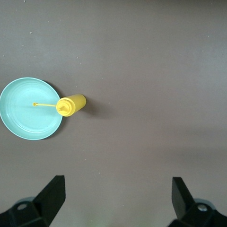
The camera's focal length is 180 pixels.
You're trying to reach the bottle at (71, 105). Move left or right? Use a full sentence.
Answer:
To line up with the bottle at (71, 105), the gripper must shift left.
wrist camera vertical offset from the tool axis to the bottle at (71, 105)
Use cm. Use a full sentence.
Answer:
Seen from the wrist camera, the bottle at (71, 105) sits off the gripper axis vertically, at 4.9 centimeters up.
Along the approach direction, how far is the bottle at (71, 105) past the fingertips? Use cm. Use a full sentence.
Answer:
The remaining forward travel before the fingers are even with the bottle at (71, 105) is 28.6 centimeters.
